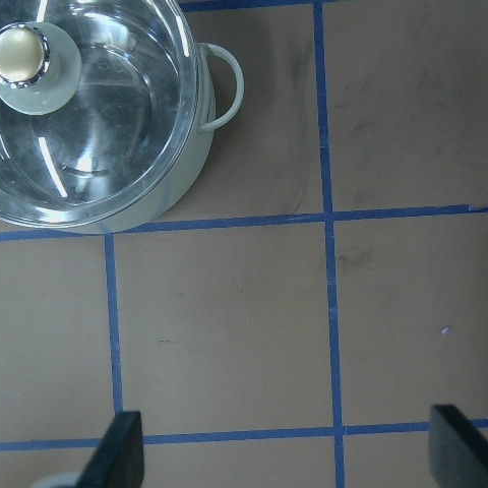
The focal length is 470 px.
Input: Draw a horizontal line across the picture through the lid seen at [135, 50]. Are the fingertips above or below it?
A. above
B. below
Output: B
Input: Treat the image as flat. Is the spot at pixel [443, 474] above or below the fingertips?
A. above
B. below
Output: B
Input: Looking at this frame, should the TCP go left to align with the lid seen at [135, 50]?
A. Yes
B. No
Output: A
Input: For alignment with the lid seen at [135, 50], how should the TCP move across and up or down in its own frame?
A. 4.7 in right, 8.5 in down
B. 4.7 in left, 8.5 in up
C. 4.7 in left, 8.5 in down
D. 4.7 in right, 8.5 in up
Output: B
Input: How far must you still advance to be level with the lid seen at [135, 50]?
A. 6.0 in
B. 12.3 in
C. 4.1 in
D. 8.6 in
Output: B
